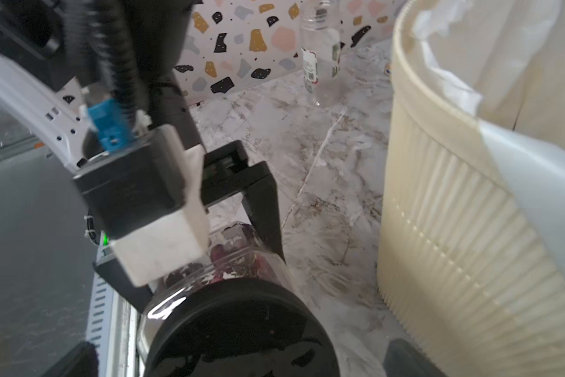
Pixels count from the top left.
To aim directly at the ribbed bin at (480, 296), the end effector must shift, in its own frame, down.
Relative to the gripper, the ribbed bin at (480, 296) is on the right.
